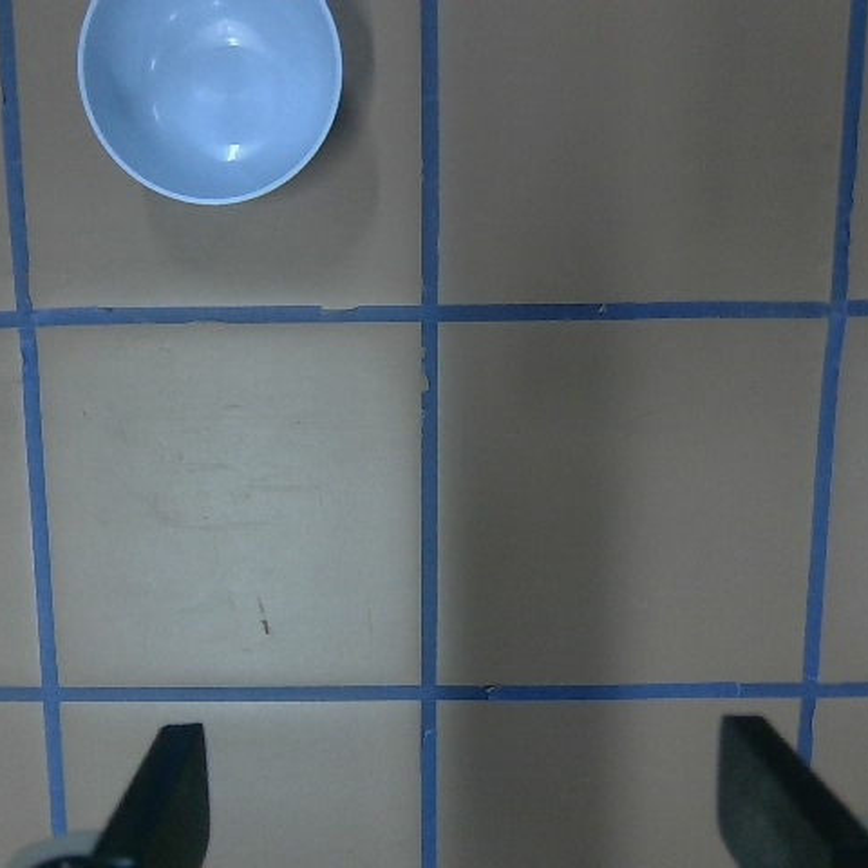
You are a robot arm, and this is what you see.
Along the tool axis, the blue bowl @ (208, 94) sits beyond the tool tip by 33.9 cm.
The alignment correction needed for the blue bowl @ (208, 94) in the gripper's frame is 11.9 cm to the left and 21.4 cm up.
